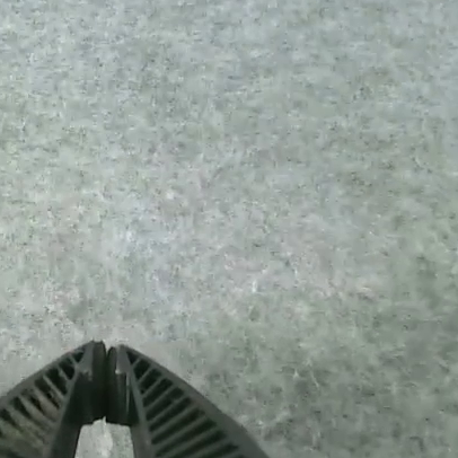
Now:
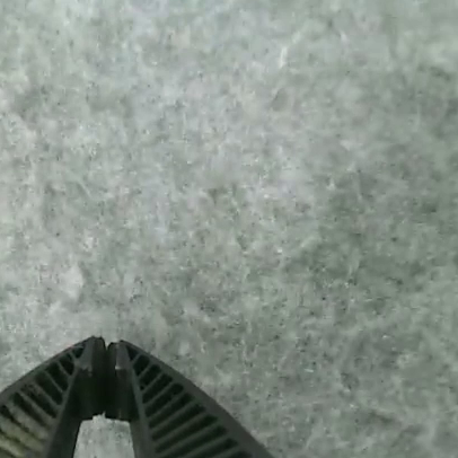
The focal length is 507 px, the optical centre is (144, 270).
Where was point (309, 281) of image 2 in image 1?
[284, 449]
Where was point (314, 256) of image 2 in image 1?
[287, 429]
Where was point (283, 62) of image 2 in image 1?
[257, 287]
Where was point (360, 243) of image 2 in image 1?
[321, 419]
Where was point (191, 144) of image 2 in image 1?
[193, 342]
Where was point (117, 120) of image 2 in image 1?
[141, 324]
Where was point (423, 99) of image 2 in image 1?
[358, 314]
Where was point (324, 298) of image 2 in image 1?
out of view
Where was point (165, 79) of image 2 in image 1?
[174, 296]
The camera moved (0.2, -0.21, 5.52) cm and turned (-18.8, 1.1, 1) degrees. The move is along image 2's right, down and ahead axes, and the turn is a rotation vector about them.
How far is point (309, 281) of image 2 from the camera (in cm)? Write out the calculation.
Same point in image 1: (284, 449)
Lens distortion: small
With the camera's turn undone = (284, 449) rotated by (18.8, -1.1, -1) degrees = (267, 273)
Disparity in x = 267 - 309 = -42 px
Pixels from centre = 267 - 144 = 123 px
Depth = (focal length * move right - pixels from centre * move ahead) / disparity = (507 * 0.2 - 123 * 5.52) / (-42) = (101.4 - 678.96) / (-42) = -577.56 / (-42) = 13.8 cm
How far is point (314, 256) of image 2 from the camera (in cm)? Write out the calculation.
Same point in image 1: (287, 429)
Lens distortion: small
With the camera's turn undone = (287, 429) rotated by (18.8, -1.1, -1) degrees = (272, 255)
Disparity in x = 272 - 314 = -42 px
Pixels from centre = 272 - 144 = 128 px
Depth = (focal length * move right - pixels from centre * move ahead) / disparity = (507 * 0.2 - 128 * 5.52) / (-42) = (101.4 - 706.56) / (-42) = -605.16 / (-42) = 14.4 cm
